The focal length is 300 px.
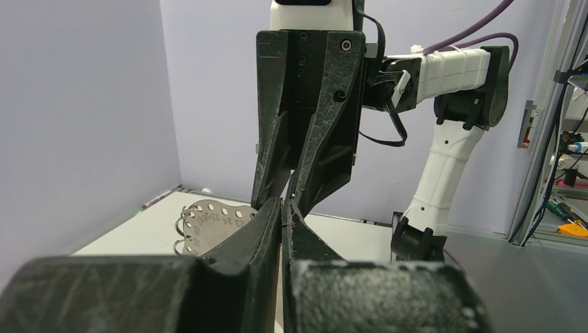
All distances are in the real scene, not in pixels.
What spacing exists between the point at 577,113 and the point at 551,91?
81mm

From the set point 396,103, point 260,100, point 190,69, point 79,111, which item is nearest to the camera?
point 260,100

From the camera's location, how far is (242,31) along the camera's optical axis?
83.7 centimetres

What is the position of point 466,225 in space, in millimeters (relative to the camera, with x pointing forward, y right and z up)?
(813, 475, -152)

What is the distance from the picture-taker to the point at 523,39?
642 millimetres

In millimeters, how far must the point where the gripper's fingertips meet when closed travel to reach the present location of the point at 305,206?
21

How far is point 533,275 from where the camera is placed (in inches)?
25.11

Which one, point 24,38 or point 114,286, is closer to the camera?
point 114,286

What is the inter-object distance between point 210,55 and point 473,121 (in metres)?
0.730

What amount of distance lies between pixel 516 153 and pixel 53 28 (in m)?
1.083

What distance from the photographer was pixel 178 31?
902 millimetres

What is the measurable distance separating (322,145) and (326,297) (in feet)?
0.485

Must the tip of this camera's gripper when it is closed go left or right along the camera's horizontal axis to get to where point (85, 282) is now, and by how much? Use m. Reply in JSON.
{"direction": "left", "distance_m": 0.017}

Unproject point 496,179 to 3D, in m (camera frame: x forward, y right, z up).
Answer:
(0.749, 0.514, -0.023)

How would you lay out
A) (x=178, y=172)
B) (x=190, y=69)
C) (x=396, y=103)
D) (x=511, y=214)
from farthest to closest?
(x=178, y=172)
(x=190, y=69)
(x=511, y=214)
(x=396, y=103)

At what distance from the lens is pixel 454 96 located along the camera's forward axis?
47.9cm

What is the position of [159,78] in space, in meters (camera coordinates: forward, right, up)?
(0.926, -0.413, 0.286)

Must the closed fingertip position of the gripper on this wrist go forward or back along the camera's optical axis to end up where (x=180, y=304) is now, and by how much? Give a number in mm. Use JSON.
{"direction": "back", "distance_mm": 117}

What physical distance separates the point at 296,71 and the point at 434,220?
413mm

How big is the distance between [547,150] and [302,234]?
31.40 inches

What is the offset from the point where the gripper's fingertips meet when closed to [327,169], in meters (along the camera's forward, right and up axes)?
(0.056, 0.029, 0.017)

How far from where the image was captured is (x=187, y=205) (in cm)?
92.2

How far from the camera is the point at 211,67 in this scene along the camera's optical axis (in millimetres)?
907

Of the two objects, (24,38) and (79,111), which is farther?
(79,111)

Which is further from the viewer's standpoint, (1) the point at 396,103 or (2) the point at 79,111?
(2) the point at 79,111

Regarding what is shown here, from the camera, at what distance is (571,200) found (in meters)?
1.022

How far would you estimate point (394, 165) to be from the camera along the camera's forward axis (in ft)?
2.711
